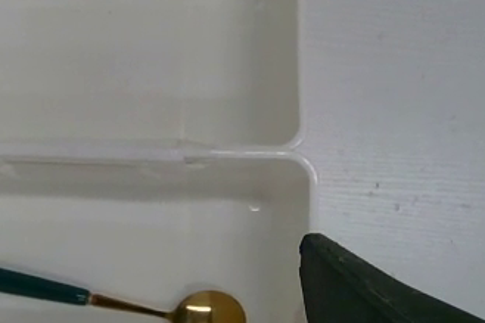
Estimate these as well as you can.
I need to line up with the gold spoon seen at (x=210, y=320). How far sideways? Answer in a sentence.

It comes to 0.034 meters right.

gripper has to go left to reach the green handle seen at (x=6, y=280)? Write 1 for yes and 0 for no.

1

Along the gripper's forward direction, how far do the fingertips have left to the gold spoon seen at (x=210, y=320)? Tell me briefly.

0.084 meters forward.

